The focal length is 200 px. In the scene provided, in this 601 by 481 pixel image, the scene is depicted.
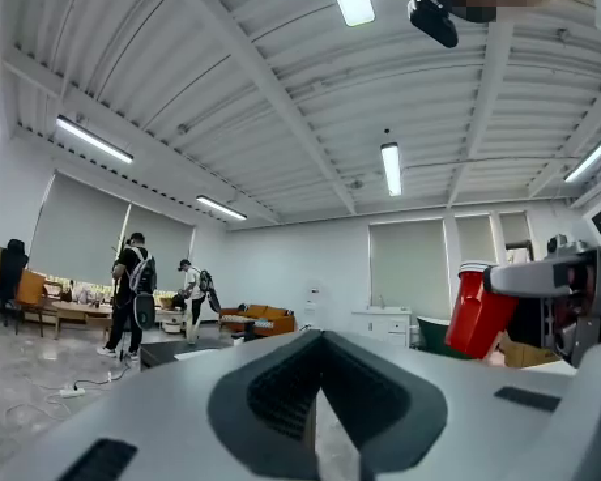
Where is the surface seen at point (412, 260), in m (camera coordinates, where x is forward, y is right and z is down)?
(3.556, 2.219, 0.414)

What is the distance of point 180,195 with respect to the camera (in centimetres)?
409.3

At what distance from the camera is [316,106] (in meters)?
1.80

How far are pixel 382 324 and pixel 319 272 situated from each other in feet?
5.82

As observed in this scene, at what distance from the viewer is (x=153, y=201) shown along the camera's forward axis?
3.97m

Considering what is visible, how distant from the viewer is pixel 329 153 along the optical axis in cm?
252.5

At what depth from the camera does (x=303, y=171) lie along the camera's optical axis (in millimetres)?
3022

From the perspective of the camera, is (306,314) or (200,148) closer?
(200,148)

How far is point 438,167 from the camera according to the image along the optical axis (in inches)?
97.24

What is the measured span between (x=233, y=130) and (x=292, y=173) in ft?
3.81

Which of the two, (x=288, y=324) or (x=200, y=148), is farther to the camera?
(x=288, y=324)

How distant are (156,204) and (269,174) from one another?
2963 millimetres

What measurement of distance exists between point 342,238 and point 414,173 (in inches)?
80.77

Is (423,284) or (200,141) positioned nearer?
(200,141)

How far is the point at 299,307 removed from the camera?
4.29 meters

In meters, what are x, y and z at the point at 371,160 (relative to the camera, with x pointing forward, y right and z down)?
(2.550, 0.992, -1.143)

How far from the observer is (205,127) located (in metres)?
2.15
